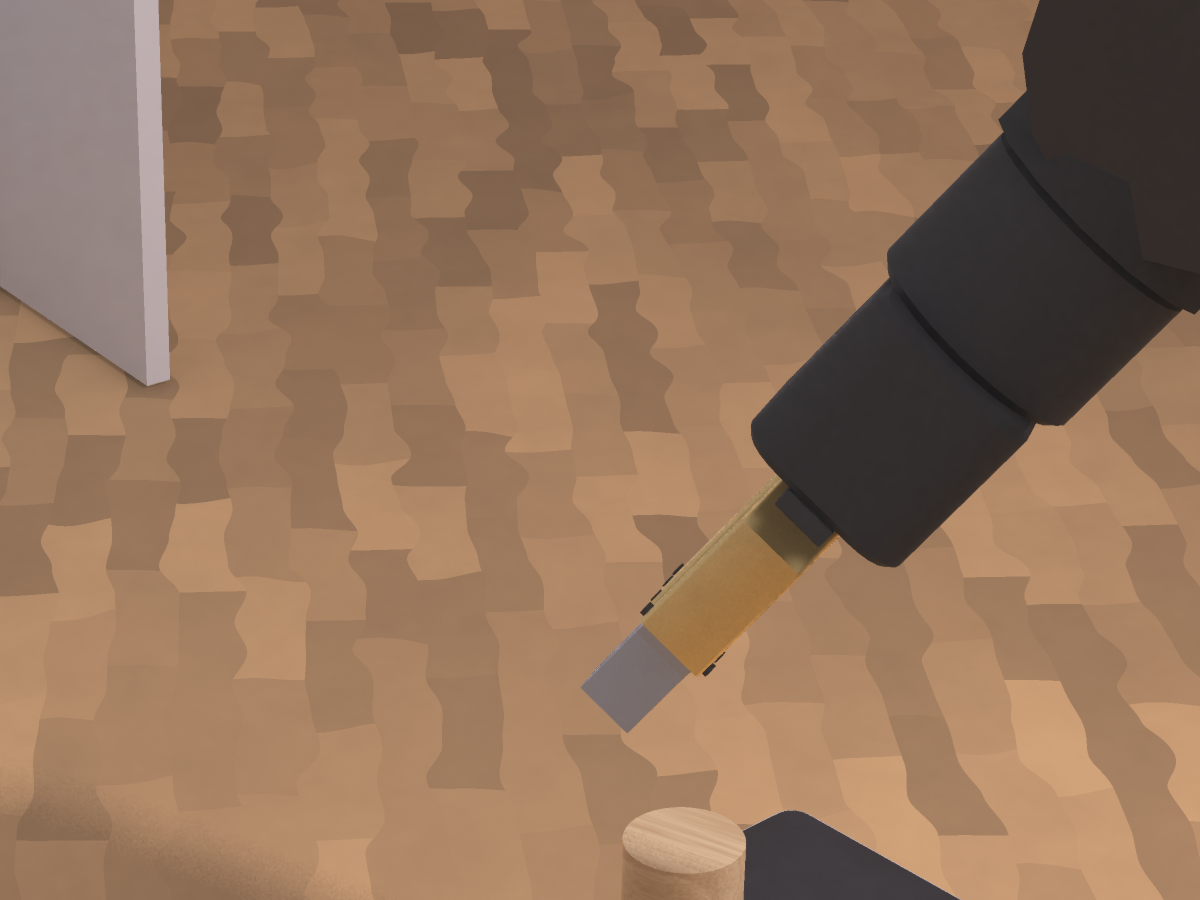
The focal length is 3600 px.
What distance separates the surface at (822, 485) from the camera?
I'd say 101 centimetres.

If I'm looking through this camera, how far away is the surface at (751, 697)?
That's 161 centimetres.

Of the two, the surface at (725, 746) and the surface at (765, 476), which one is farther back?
The farther one is the surface at (765, 476).

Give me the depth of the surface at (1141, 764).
156 centimetres, roughly.

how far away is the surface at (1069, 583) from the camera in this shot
Close to 171 centimetres.

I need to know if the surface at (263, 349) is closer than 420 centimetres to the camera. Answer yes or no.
Yes

